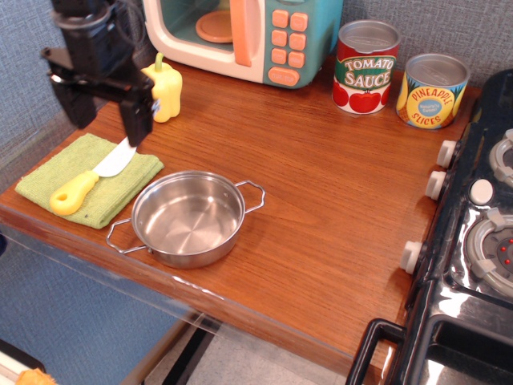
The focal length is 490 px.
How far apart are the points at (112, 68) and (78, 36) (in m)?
0.04
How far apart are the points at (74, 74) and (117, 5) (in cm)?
7.6
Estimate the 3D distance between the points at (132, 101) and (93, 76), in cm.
3.4
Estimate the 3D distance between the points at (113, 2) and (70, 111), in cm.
10.4
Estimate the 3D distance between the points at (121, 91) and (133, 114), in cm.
2.5
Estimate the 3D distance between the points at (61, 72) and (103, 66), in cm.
5.1
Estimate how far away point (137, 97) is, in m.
0.38
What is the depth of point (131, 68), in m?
0.38
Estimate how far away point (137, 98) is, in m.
0.38
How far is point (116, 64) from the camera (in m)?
0.38
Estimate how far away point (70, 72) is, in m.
0.40
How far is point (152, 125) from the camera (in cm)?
41.5
